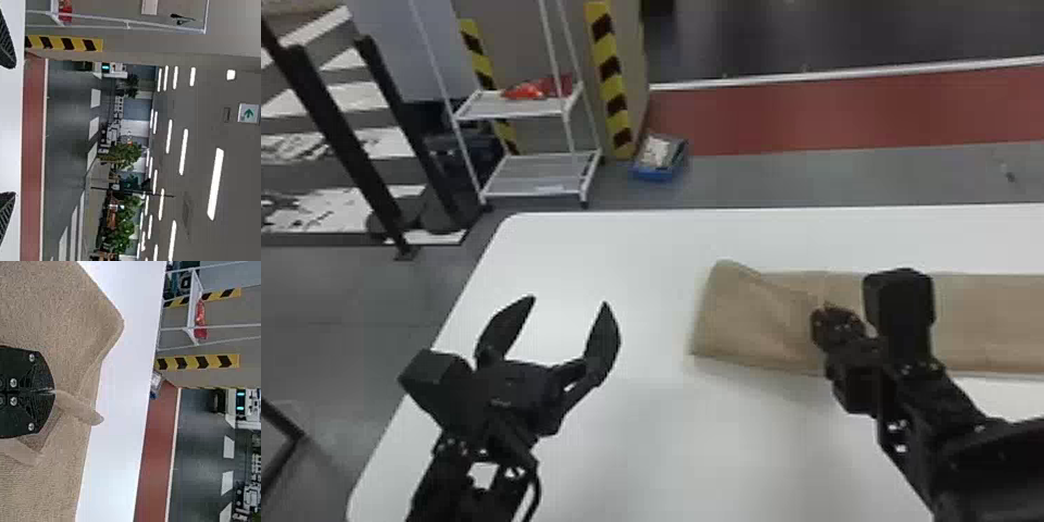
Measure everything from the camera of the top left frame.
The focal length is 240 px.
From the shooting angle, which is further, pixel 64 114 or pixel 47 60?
pixel 64 114

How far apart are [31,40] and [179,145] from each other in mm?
5915

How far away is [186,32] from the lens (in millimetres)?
1907

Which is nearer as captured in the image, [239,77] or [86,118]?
[239,77]

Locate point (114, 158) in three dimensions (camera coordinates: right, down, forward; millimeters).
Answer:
(-624, 1062, 9050)

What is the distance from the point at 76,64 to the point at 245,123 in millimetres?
3135

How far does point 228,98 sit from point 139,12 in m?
2.656

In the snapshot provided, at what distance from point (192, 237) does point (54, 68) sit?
4.475 metres

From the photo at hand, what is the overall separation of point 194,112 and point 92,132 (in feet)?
10.328

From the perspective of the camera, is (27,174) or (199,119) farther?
(199,119)

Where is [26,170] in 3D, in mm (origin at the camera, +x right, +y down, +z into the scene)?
(-1203, 459, 2631)

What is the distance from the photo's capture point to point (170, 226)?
7560 mm

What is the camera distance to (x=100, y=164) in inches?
354.57

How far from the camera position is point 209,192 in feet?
14.756

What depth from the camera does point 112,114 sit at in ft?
35.673

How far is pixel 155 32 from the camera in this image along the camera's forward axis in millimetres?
1939

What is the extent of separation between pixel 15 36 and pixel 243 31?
194.6 cm

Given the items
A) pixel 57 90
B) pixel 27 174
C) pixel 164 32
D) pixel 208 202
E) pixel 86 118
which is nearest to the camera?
pixel 164 32

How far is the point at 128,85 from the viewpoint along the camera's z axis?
11.191 metres

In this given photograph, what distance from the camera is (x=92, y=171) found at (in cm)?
760.5

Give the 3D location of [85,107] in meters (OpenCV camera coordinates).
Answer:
(-1.150, -0.593, 5.890)

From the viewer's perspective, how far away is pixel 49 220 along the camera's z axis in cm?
361.6

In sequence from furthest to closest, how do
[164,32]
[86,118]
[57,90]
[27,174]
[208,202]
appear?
[86,118] > [208,202] > [57,90] > [27,174] > [164,32]
